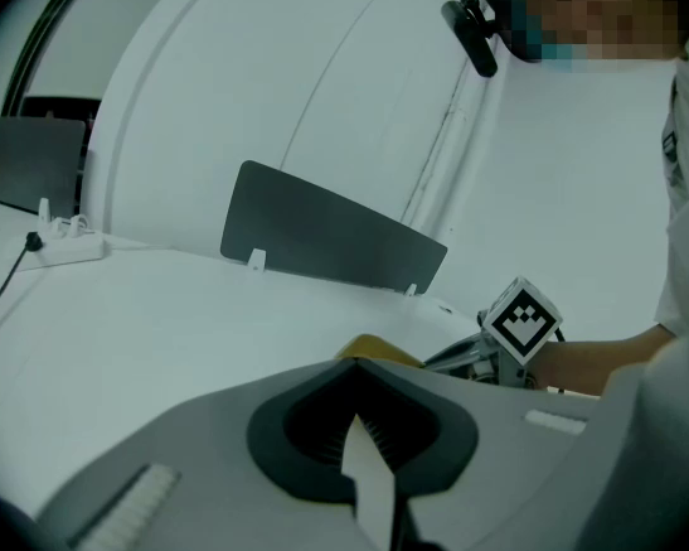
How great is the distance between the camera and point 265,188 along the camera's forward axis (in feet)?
1.279

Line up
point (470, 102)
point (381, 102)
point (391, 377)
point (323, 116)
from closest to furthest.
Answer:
point (391, 377)
point (323, 116)
point (381, 102)
point (470, 102)

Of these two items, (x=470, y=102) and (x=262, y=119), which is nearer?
(x=262, y=119)

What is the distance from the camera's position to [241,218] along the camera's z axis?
0.399 metres

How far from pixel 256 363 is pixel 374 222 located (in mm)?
468

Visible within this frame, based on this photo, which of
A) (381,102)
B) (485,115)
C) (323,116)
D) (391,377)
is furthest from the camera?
(485,115)

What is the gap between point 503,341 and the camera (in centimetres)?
15.5

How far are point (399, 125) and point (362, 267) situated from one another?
0.544 metres

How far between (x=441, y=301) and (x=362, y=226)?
63.5 centimetres

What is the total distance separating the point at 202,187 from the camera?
41.2cm

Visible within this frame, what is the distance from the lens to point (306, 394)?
0.064m

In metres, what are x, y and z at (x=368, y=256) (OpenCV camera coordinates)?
(0.076, -0.060, 0.601)

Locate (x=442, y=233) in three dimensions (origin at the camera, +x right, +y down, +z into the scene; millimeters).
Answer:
(446, -186, 786)

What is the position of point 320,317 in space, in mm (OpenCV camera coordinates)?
(-52, 90, 404)

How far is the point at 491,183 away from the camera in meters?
0.715

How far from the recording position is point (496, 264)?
2.362ft

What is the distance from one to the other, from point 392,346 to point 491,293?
757mm

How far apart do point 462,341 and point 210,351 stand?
1.173 ft

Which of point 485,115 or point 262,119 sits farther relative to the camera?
point 485,115

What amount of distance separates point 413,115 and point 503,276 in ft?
2.569

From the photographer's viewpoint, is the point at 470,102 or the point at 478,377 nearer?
the point at 478,377

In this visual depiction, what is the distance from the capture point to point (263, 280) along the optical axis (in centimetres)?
44.3

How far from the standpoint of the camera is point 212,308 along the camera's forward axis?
0.948 feet
